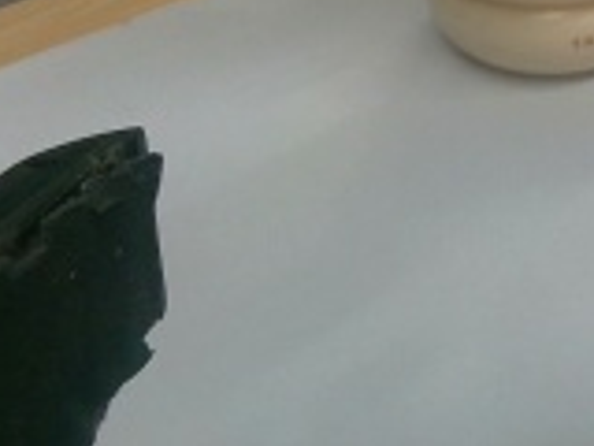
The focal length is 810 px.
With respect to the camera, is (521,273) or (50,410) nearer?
(50,410)

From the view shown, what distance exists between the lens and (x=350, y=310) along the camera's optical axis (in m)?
0.249

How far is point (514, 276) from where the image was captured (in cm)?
24.1

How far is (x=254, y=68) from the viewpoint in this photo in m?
0.344

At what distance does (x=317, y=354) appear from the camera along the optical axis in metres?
0.242

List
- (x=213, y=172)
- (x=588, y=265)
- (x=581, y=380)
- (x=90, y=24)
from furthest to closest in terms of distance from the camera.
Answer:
1. (x=90, y=24)
2. (x=213, y=172)
3. (x=588, y=265)
4. (x=581, y=380)

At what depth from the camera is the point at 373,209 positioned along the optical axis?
27.3cm

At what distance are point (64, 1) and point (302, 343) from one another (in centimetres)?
29.1

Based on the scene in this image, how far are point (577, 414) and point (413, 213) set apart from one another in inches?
3.46

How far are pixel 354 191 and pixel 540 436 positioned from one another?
109 millimetres

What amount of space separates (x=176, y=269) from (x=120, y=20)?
19.9cm

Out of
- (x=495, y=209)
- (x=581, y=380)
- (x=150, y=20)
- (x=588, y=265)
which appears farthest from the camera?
(x=150, y=20)

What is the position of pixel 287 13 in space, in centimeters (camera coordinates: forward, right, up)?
(36.8, -0.4, 9.5)

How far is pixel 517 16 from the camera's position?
27.7cm

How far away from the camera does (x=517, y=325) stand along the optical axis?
22.9 centimetres

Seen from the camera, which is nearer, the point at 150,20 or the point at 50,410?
the point at 50,410

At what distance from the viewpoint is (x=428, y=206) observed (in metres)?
0.268

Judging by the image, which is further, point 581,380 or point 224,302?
point 224,302

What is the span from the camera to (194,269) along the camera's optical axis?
10.86 inches

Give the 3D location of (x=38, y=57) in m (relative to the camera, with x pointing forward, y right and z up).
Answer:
(0.388, -0.112, 0.075)

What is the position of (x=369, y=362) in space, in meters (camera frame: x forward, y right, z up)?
(0.235, 0.021, -0.039)

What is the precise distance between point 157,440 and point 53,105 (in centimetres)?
17.3
